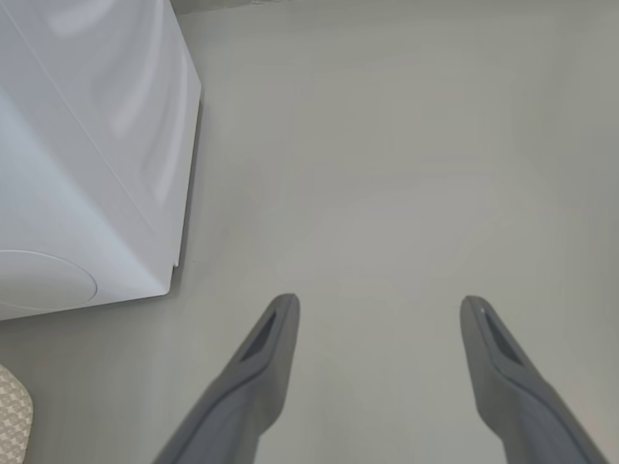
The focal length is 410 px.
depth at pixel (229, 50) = 89 cm
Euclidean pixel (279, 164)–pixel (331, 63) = 29 cm
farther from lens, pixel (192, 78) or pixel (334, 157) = pixel (192, 78)
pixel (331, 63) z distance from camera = 81 cm
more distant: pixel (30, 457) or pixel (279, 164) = pixel (279, 164)
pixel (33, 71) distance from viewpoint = 32 cm
